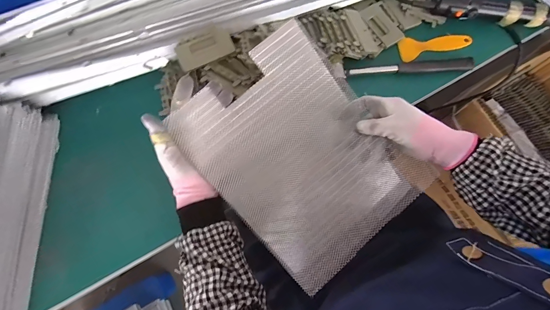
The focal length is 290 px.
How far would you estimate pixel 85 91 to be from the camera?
19.52 inches

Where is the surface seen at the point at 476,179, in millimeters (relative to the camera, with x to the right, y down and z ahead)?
(266, 32, 377)

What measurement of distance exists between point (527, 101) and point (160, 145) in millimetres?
810

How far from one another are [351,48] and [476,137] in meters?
0.237

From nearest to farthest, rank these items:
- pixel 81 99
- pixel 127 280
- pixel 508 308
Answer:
pixel 508 308 < pixel 81 99 < pixel 127 280

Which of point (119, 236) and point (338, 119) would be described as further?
point (119, 236)

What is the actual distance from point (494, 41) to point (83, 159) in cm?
76.4

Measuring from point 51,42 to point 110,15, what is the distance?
0.337 ft

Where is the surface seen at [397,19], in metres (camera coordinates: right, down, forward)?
(0.228, -0.251, 0.533)

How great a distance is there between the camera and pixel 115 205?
0.535 metres

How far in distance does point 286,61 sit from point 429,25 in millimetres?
306

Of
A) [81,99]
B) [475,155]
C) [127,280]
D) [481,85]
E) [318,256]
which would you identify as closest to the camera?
[475,155]

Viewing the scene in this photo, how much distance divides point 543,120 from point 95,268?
3.240 feet

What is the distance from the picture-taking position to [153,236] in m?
0.575

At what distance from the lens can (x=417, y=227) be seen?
1.470 ft

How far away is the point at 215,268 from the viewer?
1.217ft

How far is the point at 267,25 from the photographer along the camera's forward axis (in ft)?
1.568

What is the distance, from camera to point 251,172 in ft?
1.422

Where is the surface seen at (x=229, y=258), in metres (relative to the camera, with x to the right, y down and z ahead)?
(-0.063, 0.143, 0.398)

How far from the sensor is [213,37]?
449mm

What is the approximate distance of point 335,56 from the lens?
19.71 inches

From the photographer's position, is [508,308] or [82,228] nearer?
[508,308]

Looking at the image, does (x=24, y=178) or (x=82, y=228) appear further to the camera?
(x=82, y=228)
